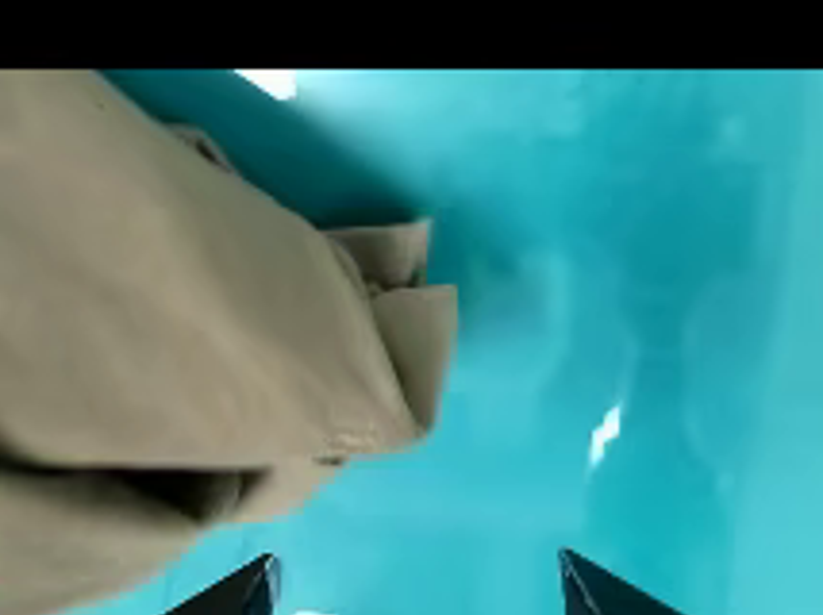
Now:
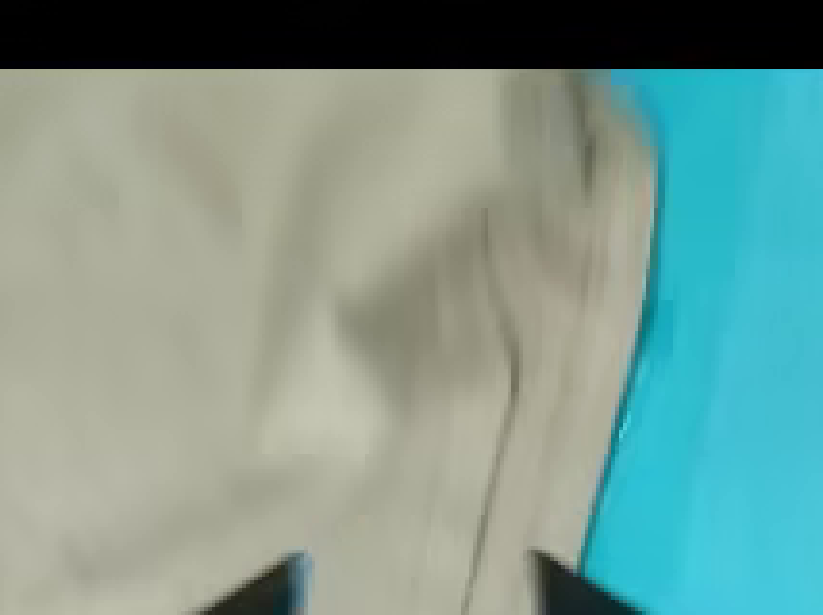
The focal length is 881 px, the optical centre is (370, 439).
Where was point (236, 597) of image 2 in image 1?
on the gripper
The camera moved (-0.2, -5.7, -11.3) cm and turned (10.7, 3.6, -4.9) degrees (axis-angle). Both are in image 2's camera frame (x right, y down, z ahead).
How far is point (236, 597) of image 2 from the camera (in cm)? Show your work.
Match in image 1: it moves with the camera, so can't triangulate
Estimated depth ≈ 14.6 cm
